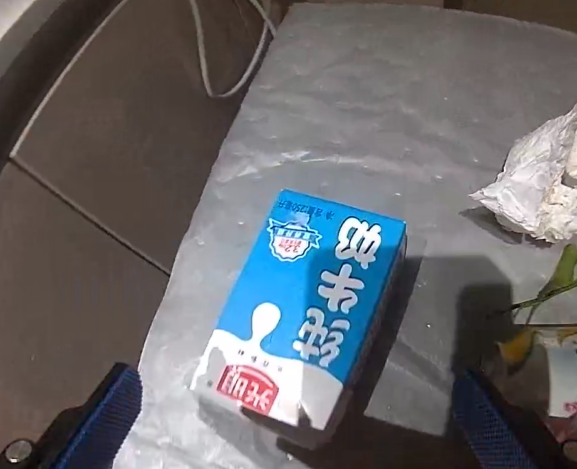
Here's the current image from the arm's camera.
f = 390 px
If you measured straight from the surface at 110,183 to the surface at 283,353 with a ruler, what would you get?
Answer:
20.4 centimeters
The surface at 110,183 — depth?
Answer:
27.7 centimeters
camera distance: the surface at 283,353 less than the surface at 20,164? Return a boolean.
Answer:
true
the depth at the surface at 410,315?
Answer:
18.8 centimeters
